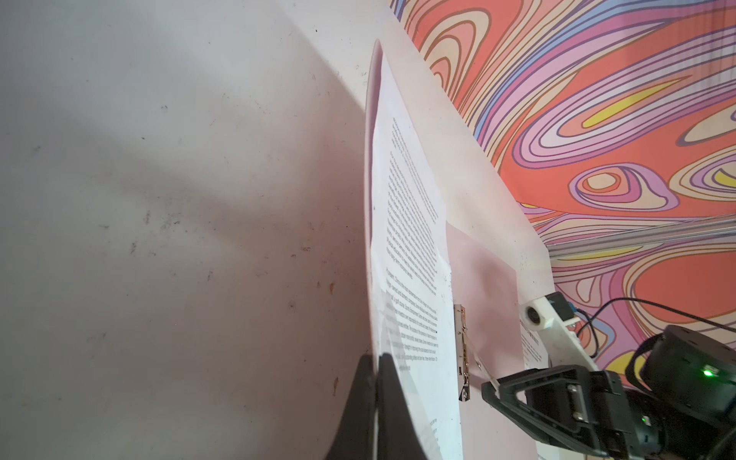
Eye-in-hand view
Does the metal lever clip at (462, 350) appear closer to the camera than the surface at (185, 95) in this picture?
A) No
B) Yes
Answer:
A)
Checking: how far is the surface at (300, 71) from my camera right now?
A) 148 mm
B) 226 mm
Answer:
B)
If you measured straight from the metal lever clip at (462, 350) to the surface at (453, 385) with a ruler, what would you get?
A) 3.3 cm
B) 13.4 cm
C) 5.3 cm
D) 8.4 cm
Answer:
C)
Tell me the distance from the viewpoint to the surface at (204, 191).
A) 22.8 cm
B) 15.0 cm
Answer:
B)
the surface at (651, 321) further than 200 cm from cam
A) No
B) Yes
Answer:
A)
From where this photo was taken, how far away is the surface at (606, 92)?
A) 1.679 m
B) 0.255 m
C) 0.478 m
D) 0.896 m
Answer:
C)
